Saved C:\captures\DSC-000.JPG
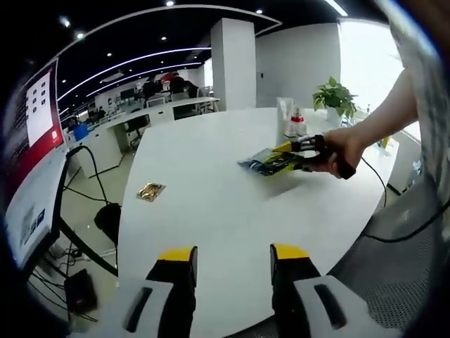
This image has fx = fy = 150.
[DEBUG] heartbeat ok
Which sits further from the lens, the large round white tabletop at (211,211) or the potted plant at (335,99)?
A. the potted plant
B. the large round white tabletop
A
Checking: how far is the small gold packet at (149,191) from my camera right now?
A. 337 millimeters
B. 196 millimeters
A
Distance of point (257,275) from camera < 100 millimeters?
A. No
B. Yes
A
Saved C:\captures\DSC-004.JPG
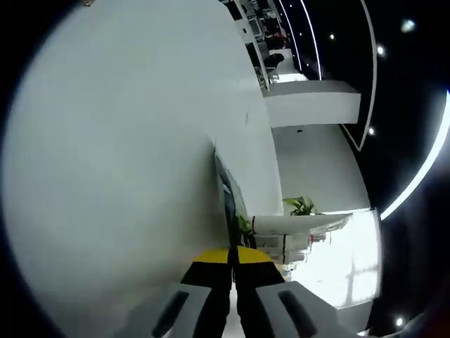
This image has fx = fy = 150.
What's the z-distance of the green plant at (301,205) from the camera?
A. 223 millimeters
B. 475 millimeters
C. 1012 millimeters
C
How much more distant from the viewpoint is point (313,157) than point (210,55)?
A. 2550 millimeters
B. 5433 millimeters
A
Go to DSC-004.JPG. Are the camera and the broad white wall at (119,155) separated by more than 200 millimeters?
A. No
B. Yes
A
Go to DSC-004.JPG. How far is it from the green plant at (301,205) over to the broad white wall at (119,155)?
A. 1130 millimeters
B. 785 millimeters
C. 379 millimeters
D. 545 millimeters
A
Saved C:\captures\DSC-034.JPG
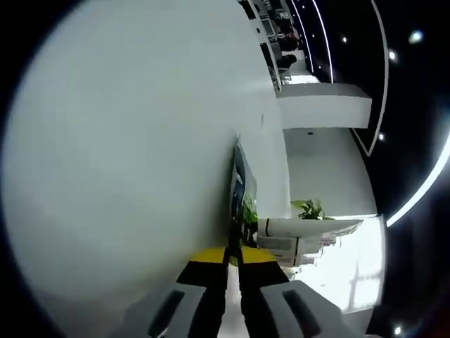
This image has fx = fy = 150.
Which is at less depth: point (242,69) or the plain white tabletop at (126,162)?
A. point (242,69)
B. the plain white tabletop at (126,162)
B
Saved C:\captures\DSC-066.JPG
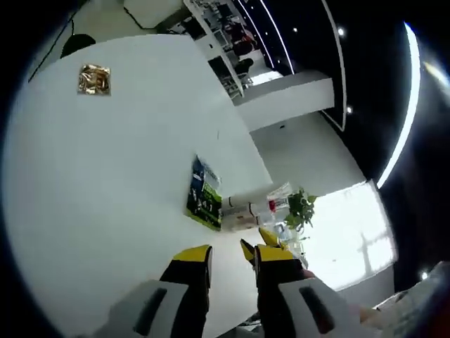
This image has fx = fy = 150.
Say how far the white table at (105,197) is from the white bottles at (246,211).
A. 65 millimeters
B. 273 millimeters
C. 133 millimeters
B
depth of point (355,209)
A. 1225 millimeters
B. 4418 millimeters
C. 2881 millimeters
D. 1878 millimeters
D
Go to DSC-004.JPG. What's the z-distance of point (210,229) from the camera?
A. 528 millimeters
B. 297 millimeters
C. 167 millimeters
C
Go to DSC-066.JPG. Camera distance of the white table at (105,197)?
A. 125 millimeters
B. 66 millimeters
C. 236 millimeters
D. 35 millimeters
A
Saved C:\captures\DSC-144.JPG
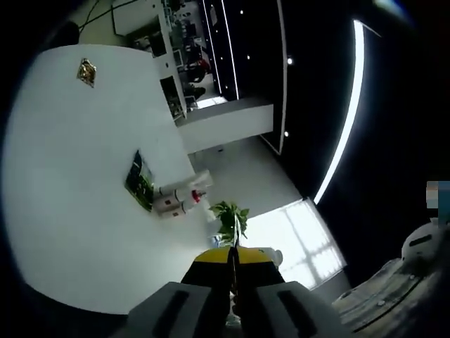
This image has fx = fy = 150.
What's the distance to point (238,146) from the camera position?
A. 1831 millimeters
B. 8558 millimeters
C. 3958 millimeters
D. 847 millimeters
C
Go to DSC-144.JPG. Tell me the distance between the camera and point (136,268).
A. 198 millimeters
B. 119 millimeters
A
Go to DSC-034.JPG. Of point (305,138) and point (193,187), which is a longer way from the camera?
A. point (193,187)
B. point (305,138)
B
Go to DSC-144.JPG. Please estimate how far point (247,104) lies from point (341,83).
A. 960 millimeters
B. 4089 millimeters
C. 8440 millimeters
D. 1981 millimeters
D
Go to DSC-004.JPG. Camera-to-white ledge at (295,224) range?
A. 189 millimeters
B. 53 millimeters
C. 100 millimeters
A
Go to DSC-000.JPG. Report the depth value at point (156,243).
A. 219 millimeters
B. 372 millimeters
A
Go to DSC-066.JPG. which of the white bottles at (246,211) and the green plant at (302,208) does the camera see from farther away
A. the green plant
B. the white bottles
A
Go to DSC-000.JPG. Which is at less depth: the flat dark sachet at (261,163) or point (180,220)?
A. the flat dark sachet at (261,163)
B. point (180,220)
B
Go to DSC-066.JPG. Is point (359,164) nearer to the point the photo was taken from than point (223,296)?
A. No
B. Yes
A
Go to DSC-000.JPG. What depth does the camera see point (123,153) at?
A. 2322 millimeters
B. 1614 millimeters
A
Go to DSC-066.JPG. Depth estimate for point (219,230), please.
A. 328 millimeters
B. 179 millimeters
A
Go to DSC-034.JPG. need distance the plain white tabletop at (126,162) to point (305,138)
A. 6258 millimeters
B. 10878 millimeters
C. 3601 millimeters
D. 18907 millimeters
C
